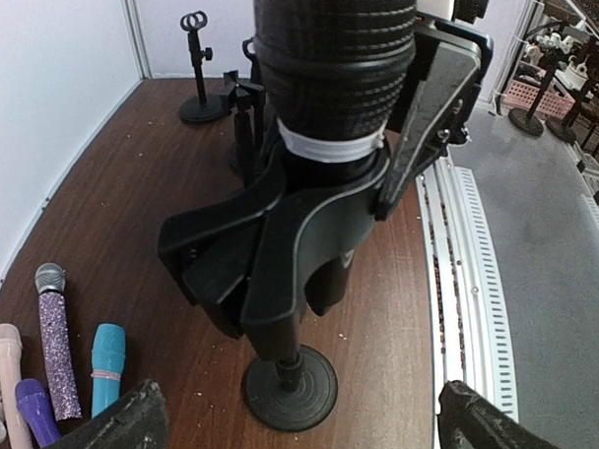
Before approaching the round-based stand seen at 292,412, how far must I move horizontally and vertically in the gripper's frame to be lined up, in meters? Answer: left: 0.011, then down: 0.238
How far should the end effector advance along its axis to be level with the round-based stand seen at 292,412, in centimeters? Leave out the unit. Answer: 16.3
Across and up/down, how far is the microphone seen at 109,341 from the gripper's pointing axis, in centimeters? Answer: left: 23.8, then down: 18.0
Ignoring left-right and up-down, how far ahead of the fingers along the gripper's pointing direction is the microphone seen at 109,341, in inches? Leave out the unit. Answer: 7.8
